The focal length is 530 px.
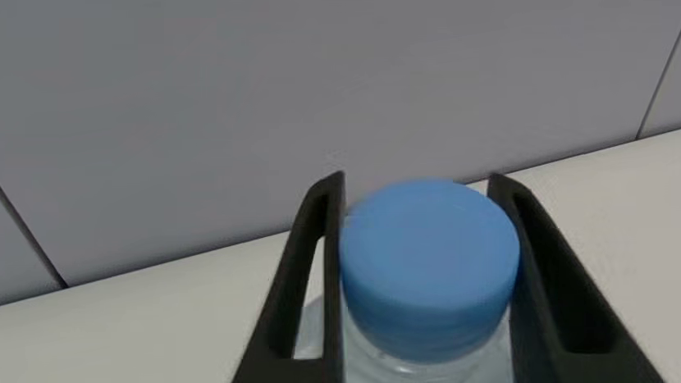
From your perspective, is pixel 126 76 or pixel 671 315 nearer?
pixel 126 76

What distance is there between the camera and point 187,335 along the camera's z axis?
29.2 cm

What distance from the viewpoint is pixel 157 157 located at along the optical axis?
0.930 ft

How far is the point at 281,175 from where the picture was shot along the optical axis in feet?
1.038

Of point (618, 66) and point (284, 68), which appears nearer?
point (284, 68)

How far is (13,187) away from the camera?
0.270 m

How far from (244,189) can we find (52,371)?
0.138 meters

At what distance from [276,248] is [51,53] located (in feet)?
0.529

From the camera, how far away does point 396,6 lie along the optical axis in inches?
10.50

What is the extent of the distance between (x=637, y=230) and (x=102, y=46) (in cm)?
32.3

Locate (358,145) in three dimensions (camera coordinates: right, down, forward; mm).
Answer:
(11, -27, 319)

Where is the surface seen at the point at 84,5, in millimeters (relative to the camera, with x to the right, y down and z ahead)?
(-103, -75, 226)

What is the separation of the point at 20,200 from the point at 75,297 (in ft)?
0.231

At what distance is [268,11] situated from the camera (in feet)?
0.818

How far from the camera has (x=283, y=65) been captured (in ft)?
0.886

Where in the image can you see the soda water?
[429, 258]

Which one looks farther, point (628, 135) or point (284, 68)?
point (628, 135)

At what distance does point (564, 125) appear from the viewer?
0.363 meters
